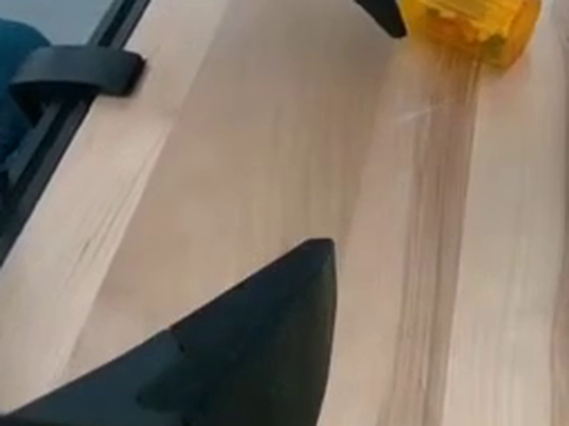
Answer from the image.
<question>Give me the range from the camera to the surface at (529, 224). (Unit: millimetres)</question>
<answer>It's 290 millimetres away.</answer>
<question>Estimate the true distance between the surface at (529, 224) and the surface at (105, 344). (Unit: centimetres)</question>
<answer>17.2 centimetres or so.</answer>
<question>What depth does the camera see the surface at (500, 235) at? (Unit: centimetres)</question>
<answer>Estimated at 28.9 centimetres.</answer>
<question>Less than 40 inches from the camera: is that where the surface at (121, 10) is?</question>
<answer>yes</answer>
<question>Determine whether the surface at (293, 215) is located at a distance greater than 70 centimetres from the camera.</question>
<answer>no</answer>
